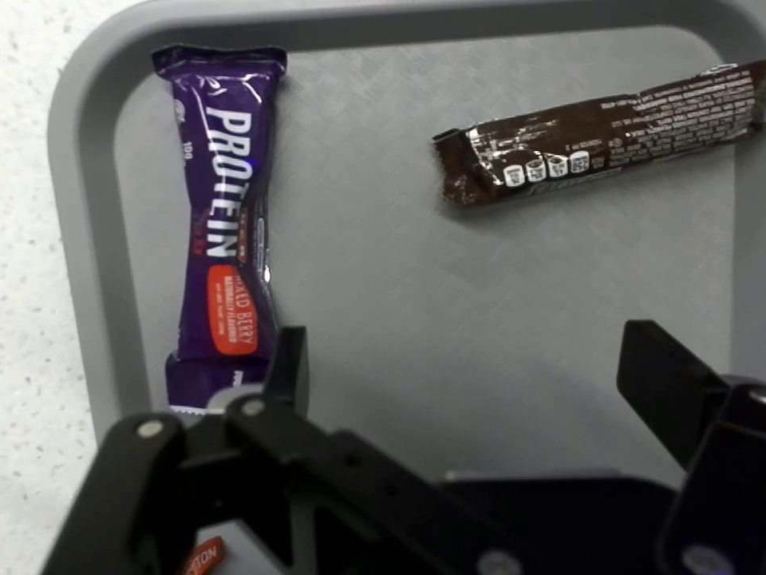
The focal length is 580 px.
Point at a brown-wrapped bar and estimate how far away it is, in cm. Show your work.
Position in the image: (613, 136)
Endpoints: (607, 97), (624, 168)
Apparent span = √((624 − 607)² + (168 − 97)²) = 73 px
True span ≈ 2.8 cm
Depth = focal length × true span / apparent span = 580 × 2.8 / 73 = 22.2 cm
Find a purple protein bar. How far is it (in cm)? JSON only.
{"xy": [225, 200], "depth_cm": 21.5}
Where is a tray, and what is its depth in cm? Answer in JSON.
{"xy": [398, 279], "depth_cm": 25.6}
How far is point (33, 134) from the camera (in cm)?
23.9
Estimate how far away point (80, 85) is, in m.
0.22
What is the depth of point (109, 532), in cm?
8.1
